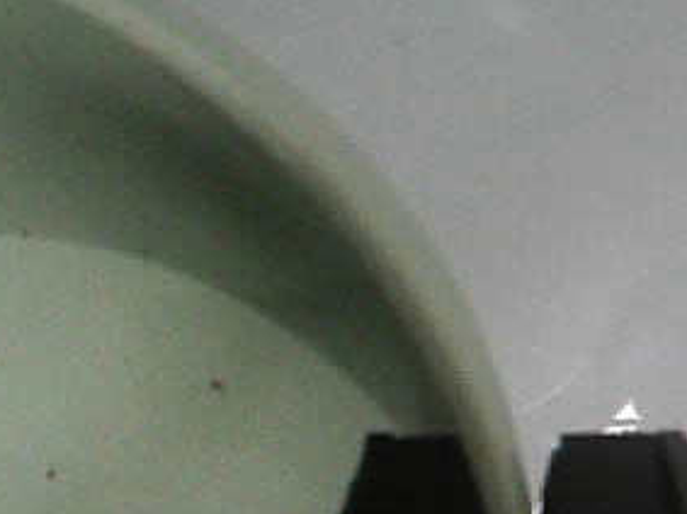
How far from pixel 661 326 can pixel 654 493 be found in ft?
0.405

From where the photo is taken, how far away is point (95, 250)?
0.163 m

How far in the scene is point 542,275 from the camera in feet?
0.736

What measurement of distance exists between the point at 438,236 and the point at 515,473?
47 millimetres

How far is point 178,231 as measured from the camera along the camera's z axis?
0.523ft

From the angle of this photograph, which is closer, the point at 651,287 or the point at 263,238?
the point at 263,238

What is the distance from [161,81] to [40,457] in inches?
2.22

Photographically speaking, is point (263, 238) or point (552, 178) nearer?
point (263, 238)

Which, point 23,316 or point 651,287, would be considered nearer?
point 23,316

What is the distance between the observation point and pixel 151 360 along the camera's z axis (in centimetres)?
16.5

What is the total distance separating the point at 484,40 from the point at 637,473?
12.9cm

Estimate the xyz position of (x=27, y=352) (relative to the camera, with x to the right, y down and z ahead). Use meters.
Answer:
(-0.041, 0.013, 0.168)

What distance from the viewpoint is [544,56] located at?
21.7 cm

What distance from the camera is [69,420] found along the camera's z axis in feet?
0.552

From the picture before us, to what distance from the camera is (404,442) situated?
11.1cm

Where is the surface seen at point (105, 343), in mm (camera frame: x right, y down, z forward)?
(-31, 11, 166)

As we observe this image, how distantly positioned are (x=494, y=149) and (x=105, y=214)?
86mm

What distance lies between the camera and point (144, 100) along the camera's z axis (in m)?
0.149

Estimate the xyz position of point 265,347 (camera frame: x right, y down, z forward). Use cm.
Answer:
(-1.0, 1.2, 16.3)

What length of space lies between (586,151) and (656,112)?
0.015 metres

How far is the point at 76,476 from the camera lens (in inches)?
6.66
